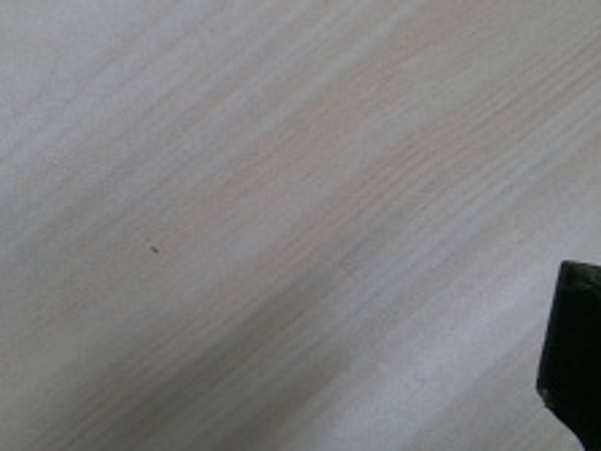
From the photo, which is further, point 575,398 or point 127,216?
point 127,216

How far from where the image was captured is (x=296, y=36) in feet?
0.516

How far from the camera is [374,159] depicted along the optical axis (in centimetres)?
15.6

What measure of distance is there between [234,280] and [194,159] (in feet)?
0.104

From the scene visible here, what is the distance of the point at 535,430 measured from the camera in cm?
15.2

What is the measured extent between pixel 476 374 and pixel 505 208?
44 mm

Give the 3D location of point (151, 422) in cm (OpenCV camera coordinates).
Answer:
(-3.4, 4.6, 12.9)

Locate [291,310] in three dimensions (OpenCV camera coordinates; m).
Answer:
(-0.003, 0.021, 0.142)

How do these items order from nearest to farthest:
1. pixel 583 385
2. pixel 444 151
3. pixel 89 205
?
pixel 583 385 < pixel 89 205 < pixel 444 151

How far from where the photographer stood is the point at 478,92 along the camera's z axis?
16.7 centimetres

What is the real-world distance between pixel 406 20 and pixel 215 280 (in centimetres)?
8.8

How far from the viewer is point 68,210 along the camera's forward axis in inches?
5.27

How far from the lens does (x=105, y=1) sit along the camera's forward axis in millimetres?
146

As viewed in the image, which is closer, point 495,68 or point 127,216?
point 127,216

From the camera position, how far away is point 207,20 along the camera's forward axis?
0.499 ft

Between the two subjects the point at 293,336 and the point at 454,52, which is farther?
the point at 454,52

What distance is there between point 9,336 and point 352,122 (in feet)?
0.329

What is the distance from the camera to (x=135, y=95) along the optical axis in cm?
14.3

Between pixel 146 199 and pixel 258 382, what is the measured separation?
5.2 centimetres

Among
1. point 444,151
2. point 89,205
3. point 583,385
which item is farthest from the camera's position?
point 444,151

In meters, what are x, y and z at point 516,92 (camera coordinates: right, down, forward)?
(0.057, -0.036, 0.170)

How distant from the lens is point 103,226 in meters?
0.135
